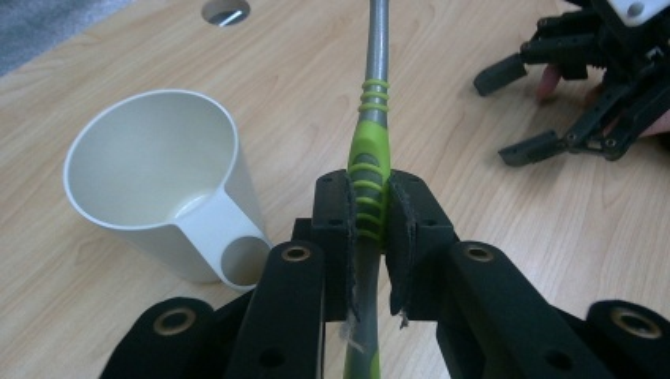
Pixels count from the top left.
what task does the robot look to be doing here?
likely putting a toothbrush in a cup

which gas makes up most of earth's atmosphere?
nitrogen

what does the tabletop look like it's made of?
It looks like light wood or a wood-effect laminate.

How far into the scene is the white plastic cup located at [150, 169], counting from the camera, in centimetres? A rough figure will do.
About 20 centimeters

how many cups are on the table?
just one

